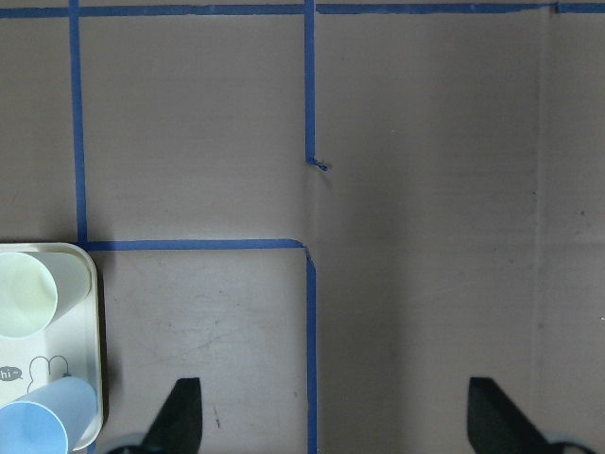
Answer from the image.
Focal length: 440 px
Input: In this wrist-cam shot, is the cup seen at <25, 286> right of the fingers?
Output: No
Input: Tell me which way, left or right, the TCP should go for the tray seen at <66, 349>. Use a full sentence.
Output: The tray lies to the gripper's left.
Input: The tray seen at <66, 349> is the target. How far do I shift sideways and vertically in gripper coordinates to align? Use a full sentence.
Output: To center the tray seen at <66, 349> on the tool axis, the gripper moves 272 mm left and 107 mm down.
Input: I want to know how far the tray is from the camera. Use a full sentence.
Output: The photo places the tray at a depth of 472 mm.
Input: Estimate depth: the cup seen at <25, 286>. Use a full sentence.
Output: From the lens, the cup seen at <25, 286> is about 467 mm away.
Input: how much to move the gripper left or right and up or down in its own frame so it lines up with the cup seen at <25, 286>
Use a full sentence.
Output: To center the cup seen at <25, 286> on the tool axis, the gripper moves 312 mm left and 38 mm down.
